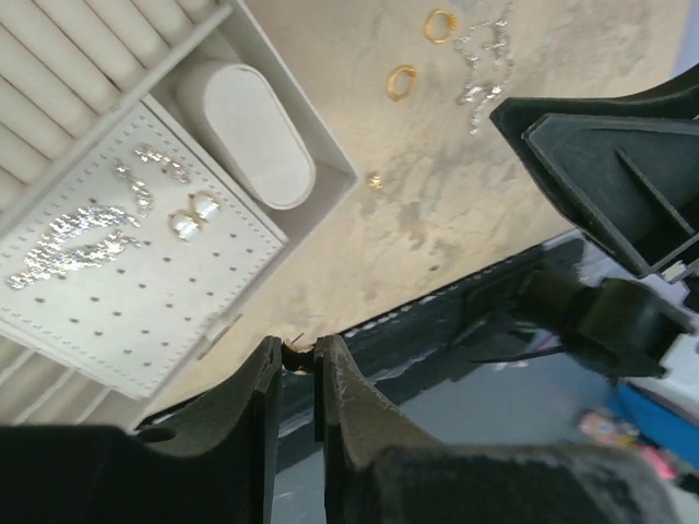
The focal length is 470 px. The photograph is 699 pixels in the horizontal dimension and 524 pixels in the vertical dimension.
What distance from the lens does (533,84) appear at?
0.43m

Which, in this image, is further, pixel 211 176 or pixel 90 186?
pixel 211 176

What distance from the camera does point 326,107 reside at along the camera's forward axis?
0.32 meters

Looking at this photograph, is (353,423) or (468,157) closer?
(353,423)

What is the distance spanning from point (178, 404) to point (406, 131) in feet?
0.87

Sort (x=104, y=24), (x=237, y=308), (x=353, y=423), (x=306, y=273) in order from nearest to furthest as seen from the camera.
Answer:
(x=353, y=423) → (x=104, y=24) → (x=237, y=308) → (x=306, y=273)

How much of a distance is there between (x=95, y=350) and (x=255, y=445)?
0.16 metres

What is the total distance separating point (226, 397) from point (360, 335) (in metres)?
0.33

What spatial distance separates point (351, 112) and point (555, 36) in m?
0.22

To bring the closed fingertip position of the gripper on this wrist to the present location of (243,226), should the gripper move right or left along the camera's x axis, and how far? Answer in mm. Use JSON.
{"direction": "left", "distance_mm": 38}

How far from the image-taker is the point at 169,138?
194 mm

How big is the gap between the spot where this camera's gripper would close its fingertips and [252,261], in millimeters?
99

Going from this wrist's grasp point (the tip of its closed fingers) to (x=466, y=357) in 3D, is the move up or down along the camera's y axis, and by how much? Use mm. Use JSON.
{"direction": "down", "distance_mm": 78}

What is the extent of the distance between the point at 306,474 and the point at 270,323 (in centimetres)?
17.2

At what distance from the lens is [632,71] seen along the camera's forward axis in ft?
1.68

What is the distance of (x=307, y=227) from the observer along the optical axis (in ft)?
0.79

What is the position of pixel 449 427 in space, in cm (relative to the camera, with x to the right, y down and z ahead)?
(11.7, 19.5, 55.5)

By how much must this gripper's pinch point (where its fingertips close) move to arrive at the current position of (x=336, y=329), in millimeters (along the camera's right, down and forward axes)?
(2, 31, 252)

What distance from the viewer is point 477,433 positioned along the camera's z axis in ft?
1.98

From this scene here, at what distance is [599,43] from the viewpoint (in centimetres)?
46.0

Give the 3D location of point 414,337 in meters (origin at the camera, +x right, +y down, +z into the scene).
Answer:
(0.062, 0.074, 0.459)

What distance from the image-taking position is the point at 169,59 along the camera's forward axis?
0.18 metres

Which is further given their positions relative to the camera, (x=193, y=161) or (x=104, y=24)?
(x=193, y=161)

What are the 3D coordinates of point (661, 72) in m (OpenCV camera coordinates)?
(0.356, -0.217, 0.548)

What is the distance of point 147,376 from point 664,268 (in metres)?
0.24

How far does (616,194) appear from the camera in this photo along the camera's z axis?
20.2cm

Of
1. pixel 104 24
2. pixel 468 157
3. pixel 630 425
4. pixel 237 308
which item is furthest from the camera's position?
pixel 630 425
